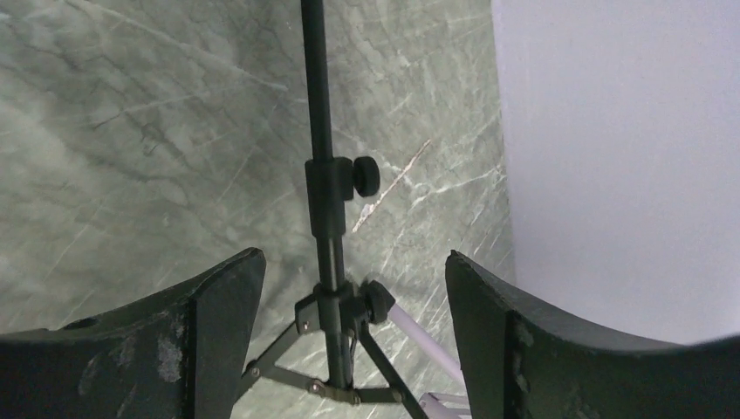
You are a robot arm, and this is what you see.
In terms of distance to the camera, between point (259, 260) and point (363, 271) the larger belongs to point (363, 271).
In terms of distance to the camera, between point (284, 98) and point (385, 172) the larger belongs to point (385, 172).
In terms of distance to the camera, between point (671, 320) and point (597, 49) the larger belongs to point (671, 320).
The estimated depth of point (684, 78) from the camera is 28.7cm.
The real-world distance between point (385, 172) and point (259, 260) is approximately 16.0cm.
